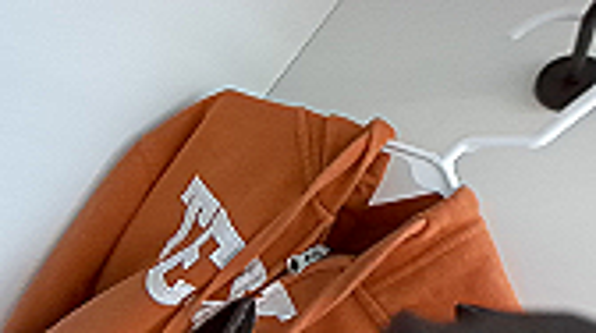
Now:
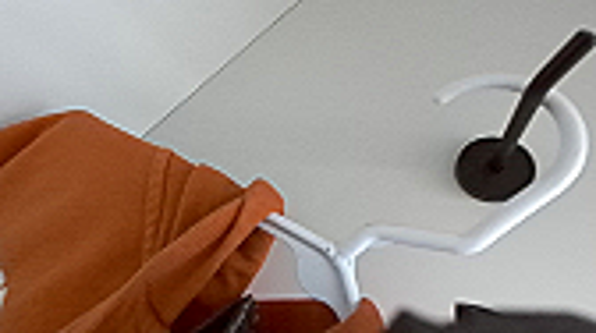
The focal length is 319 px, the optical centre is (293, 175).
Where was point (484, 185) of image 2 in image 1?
[561, 97]
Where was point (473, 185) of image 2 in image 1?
[550, 99]
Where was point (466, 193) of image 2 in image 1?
[545, 105]
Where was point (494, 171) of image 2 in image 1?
[571, 84]
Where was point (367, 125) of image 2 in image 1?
[456, 61]
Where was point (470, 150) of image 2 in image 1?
[546, 72]
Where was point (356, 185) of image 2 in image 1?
[449, 112]
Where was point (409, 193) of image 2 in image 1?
[495, 112]
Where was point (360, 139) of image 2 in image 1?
[450, 74]
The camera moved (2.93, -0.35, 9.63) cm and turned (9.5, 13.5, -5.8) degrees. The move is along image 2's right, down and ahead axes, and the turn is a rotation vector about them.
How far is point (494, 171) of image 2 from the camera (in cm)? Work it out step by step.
Match in image 1: (571, 84)
Lens distortion: small
Corrected for the turn = (571, 84) rotated by (-9.5, -13.5, 5.8) degrees = (459, 168)
Shift in x = 459 - 494 = -35 px
Pixels from centre = 459 - 293 = 166 px
Depth = (focal length * move right - pixels from centre * move ahead) / shift = (319 * 2.93 - 166 * 9.63) / (-35) = (934.67 - 1598.58) / (-35) = -663.91 / (-35) = 19.0 cm
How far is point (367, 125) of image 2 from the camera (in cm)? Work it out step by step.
Match in image 1: (456, 61)
Lens distortion: small
Corrected for the turn = (456, 61) rotated by (-9.5, -13.5, 5.8) degrees = (372, 136)
Shift in y = 136 - 125 = 11 px
Pixels from centre = 136 - 175 = -39 px
Depth = (focal length * move down - pixels from centre * move ahead) / shift = (319 * (-0.35) - (-39) * 9.63) / 11 = (-111.65 - (-375.57)) / 11 = 263.92 / 11 = 24.0 cm
